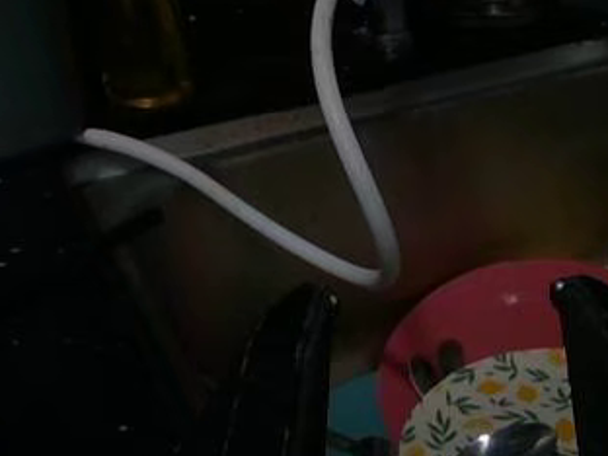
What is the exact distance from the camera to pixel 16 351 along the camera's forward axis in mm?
284

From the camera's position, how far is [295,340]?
0.308 ft

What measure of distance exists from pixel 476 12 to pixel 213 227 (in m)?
0.302

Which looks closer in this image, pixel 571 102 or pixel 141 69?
pixel 141 69

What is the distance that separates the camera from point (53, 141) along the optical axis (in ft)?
1.544

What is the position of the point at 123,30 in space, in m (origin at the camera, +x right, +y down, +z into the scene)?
(-0.115, -0.126, 0.515)

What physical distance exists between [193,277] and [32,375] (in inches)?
9.03

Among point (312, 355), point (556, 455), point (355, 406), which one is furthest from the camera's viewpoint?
point (355, 406)

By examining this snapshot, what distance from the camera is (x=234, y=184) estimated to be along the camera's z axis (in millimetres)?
527

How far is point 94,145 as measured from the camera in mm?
493

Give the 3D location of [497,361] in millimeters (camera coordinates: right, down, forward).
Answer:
(136, 94, 555)

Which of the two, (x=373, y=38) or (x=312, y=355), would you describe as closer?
(x=312, y=355)

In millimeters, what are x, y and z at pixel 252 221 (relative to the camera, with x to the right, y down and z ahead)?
(-32, -5, 499)

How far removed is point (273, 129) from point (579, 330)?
0.451 metres

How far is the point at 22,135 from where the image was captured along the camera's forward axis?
455 mm

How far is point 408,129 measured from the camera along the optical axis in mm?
571

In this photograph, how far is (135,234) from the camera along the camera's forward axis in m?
0.356

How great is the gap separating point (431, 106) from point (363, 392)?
8.49 inches

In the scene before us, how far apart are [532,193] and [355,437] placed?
24.5 cm

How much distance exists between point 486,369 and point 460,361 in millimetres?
38

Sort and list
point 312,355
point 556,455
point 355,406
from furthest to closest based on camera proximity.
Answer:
point 355,406 > point 556,455 > point 312,355

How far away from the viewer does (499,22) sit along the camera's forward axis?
0.641m
